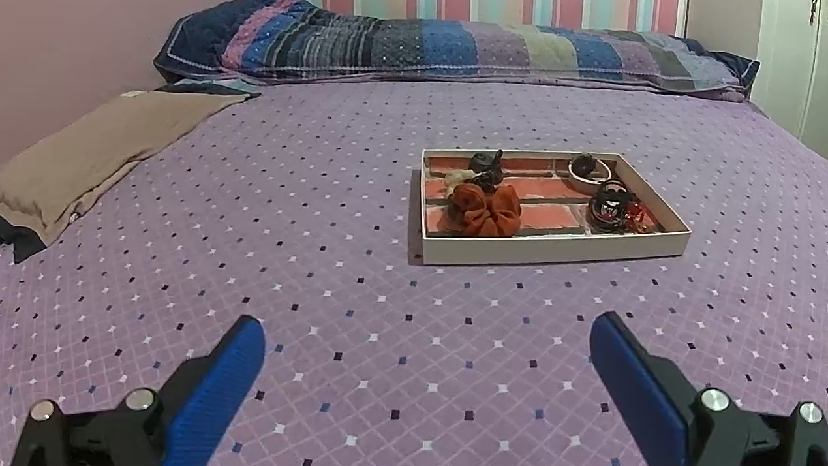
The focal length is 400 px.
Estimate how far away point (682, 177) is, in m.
0.622
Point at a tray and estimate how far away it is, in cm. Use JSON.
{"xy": [545, 242], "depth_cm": 41.5}
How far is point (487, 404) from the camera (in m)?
0.271
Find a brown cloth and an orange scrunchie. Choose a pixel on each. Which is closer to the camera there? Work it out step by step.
Brown cloth: at (110, 154), depth: about 63.0 cm
Orange scrunchie: at (494, 215), depth: about 45.4 cm
Comparison: 45.4 < 63.0
Closer: orange scrunchie
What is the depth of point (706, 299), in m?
0.354
